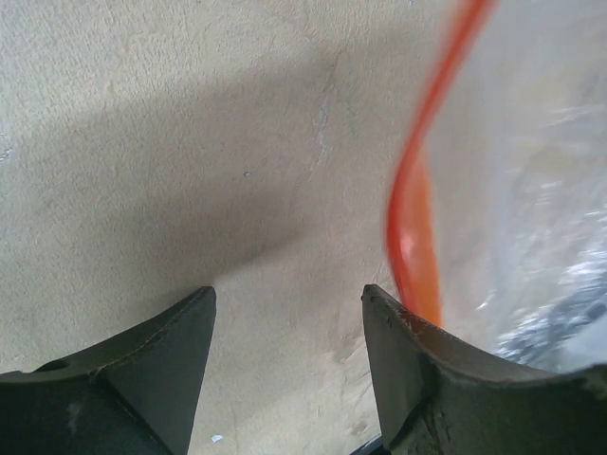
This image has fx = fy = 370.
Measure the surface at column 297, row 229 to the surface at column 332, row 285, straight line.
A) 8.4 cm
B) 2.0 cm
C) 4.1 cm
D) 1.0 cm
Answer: C
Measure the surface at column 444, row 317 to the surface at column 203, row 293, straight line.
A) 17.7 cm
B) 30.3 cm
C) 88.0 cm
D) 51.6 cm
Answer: A
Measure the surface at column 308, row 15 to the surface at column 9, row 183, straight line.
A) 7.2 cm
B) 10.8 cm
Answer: B
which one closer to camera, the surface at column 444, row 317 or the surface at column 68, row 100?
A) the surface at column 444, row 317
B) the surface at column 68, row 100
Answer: B
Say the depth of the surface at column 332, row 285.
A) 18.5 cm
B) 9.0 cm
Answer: A
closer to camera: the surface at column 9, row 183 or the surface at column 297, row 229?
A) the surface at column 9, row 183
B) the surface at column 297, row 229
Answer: A
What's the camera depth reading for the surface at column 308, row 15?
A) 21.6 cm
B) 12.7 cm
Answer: B
